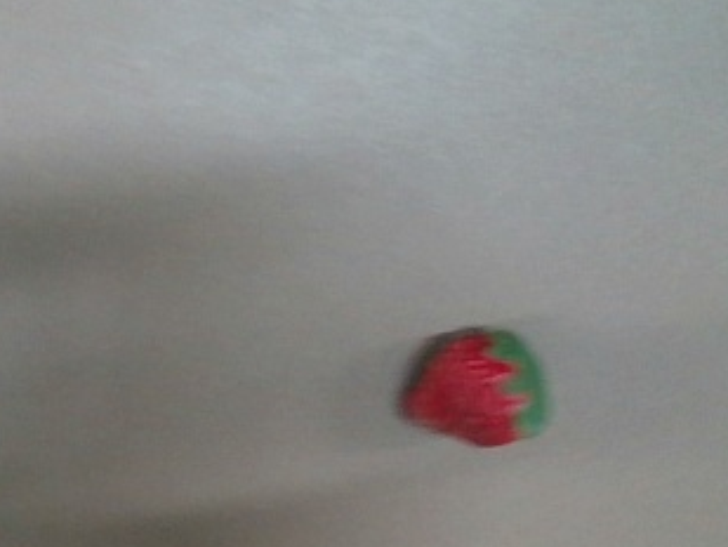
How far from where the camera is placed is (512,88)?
254 mm

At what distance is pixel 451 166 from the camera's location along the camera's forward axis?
254 mm

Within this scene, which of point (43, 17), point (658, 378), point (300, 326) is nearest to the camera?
point (43, 17)

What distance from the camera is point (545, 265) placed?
0.866 ft

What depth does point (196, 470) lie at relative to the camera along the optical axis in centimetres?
25.5

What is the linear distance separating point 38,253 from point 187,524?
89mm

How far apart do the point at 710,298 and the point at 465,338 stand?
0.071 metres

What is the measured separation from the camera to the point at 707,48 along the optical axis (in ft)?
0.858

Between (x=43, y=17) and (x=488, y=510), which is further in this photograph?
(x=488, y=510)

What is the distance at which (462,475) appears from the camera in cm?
27.0

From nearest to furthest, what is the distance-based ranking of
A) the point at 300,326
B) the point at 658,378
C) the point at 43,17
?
the point at 43,17 → the point at 300,326 → the point at 658,378

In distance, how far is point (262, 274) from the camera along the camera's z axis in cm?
25.0

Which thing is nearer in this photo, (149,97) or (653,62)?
(149,97)

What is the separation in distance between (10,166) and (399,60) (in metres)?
0.105

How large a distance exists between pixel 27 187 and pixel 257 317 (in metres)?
0.071

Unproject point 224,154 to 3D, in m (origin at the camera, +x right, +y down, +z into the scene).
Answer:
(-0.037, -0.031, 0.243)

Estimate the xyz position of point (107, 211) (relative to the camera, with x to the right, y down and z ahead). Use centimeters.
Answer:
(-6.9, -1.7, 24.0)

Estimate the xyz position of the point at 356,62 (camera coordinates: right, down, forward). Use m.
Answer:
(-0.003, -0.054, 0.246)

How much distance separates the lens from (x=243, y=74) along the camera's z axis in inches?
9.48

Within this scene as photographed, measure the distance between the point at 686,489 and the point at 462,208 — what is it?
11.1 centimetres

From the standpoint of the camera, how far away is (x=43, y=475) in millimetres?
247

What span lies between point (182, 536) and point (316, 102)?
12.8cm
